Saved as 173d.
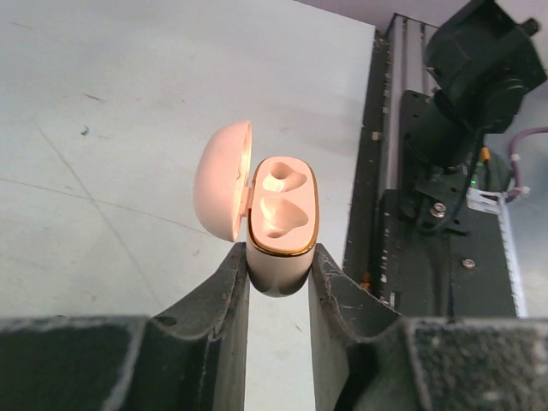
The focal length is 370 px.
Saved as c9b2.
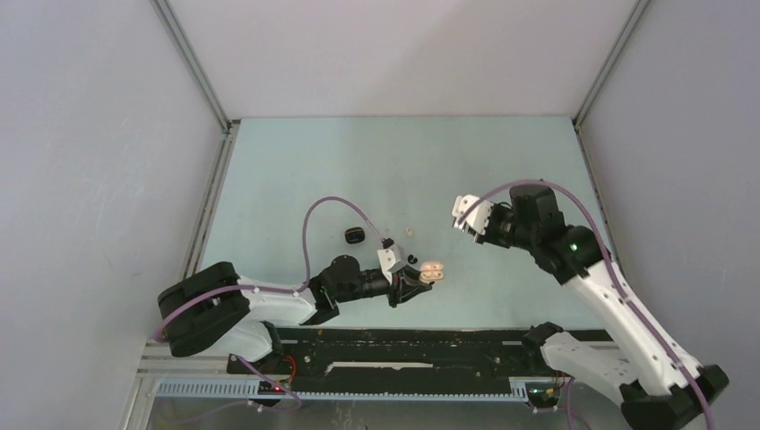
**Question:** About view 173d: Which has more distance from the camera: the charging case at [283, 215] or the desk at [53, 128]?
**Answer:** the desk

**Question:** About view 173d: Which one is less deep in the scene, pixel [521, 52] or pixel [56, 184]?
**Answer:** pixel [521, 52]

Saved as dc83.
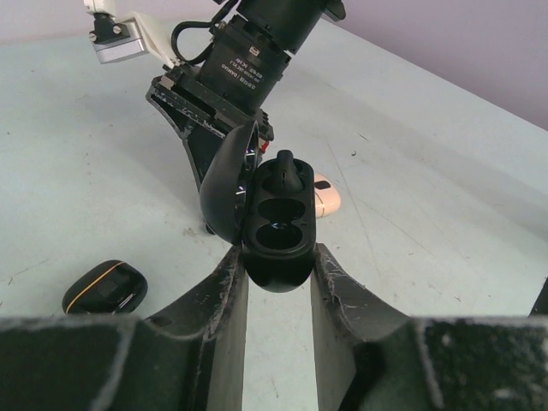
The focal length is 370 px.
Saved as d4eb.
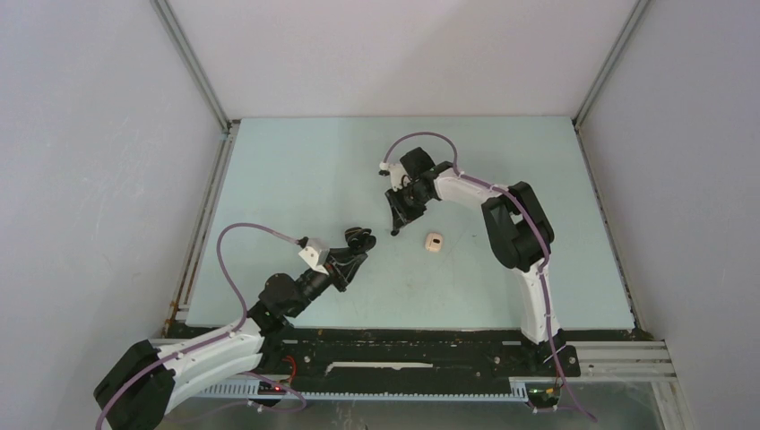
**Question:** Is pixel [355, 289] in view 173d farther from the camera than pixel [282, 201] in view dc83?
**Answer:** no

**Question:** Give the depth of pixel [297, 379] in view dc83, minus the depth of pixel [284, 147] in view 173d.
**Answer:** -109mm

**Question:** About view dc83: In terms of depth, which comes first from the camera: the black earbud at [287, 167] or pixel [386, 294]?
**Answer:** the black earbud at [287, 167]

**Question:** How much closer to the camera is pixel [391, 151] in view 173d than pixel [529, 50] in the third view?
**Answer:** 230mm

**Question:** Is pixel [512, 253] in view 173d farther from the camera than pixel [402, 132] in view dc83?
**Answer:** no

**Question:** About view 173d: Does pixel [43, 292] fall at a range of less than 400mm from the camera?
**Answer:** yes

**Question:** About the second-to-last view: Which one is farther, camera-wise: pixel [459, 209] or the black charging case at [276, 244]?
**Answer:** pixel [459, 209]

